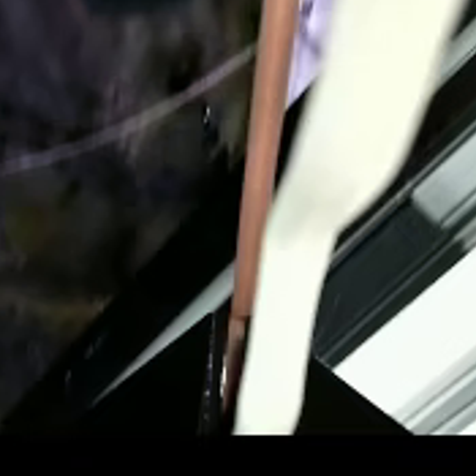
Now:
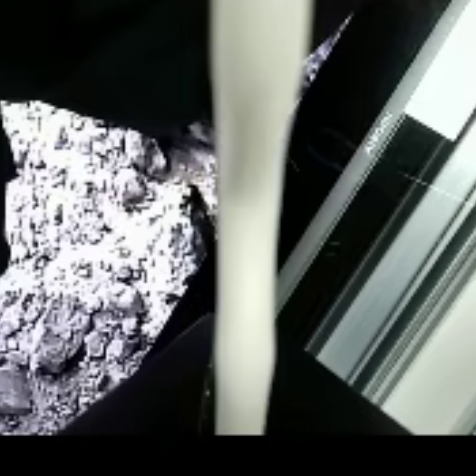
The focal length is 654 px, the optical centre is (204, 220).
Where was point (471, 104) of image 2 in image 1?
out of view
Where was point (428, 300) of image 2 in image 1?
out of view
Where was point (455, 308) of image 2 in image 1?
out of view
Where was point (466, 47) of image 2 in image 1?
out of view
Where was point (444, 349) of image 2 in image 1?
out of view
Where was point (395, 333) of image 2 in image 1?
out of view
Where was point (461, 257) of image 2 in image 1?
out of view
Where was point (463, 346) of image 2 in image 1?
out of view
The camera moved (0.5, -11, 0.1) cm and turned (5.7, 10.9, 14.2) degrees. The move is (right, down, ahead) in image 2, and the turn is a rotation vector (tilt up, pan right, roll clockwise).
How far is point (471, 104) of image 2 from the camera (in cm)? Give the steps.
Same point in image 1: out of view, so can't triangulate
Estimated depth ≈ 31.6 cm
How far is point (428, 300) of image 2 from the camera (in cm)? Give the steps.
Same point in image 1: out of view, so can't triangulate
Estimated depth ≈ 33.5 cm
